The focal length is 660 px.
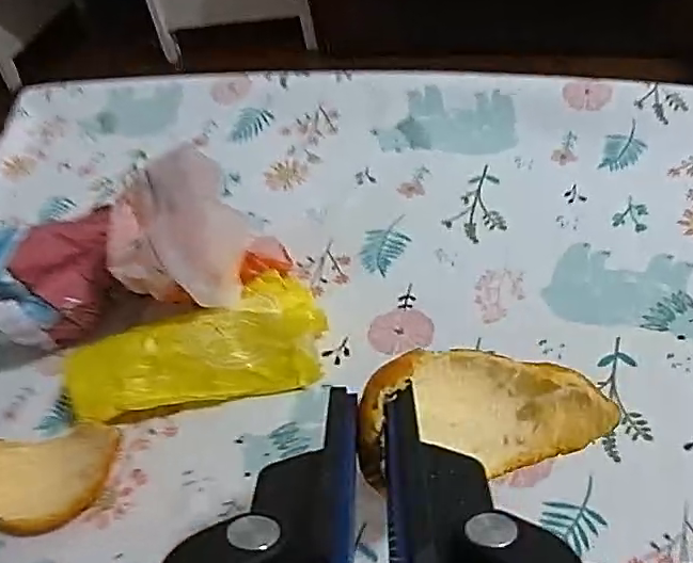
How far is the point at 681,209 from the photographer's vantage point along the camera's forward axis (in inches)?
9.45

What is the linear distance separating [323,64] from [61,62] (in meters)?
0.798

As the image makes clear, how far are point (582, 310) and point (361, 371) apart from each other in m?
0.079

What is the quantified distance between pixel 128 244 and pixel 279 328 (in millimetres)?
57

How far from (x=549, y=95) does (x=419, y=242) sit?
4.03 inches

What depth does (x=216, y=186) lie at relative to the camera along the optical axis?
0.681 feet

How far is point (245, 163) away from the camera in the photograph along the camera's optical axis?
30.9 centimetres

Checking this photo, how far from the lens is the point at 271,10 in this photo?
1.308 metres

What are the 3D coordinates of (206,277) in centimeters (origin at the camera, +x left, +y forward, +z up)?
(4.5, 20.8, 0.1)

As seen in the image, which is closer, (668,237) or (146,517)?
(146,517)

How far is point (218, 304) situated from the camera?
218 millimetres

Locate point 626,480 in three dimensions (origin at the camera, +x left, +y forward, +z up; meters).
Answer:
(-0.082, 0.176, -0.060)

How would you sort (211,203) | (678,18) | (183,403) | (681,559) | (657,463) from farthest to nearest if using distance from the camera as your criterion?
(678,18)
(183,403)
(211,203)
(657,463)
(681,559)

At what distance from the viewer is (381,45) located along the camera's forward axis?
4.106 feet

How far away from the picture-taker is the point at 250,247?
246 millimetres

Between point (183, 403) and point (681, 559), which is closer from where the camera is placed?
point (681, 559)

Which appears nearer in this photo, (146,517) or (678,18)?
(146,517)

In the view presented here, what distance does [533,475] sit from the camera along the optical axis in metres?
0.185

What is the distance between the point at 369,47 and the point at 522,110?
1.051 metres

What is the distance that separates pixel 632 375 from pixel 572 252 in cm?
5.8

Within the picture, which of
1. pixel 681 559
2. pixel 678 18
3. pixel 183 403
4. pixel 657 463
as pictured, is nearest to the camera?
pixel 681 559

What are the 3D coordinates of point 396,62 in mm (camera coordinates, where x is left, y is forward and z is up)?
(-99, 1261, 437)

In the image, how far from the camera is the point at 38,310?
0.758ft
